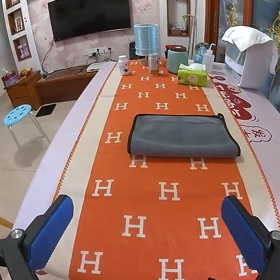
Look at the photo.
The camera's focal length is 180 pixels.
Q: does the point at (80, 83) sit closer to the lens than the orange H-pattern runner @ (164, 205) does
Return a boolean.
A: False
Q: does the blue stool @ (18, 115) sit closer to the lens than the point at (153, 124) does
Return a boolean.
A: False
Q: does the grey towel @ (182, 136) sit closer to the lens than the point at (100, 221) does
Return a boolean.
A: False
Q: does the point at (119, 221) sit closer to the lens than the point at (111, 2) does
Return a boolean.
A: True
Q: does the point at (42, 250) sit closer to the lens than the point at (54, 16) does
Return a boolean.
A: True
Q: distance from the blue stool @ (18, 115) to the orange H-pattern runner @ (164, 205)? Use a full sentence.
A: Going straight from the blue stool @ (18, 115) to the orange H-pattern runner @ (164, 205) covers 1483 millimeters.
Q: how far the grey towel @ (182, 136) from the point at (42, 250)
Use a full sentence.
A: From the grey towel @ (182, 136) to the point at (42, 250) it is 460 millimeters.
